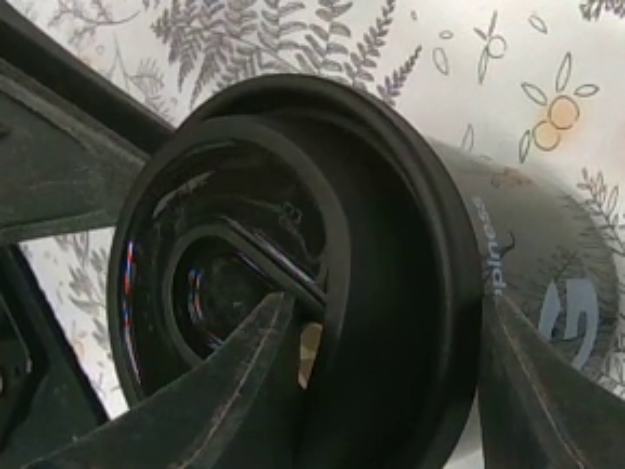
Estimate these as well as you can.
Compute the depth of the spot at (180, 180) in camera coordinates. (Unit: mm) 167 mm.
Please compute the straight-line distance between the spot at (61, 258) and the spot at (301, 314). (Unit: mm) 315 mm.
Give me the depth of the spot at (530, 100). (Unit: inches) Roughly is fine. 9 in.
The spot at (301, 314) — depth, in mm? 143 mm.
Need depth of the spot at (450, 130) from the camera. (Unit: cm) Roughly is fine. 26 cm.
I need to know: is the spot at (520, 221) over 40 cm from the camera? No.
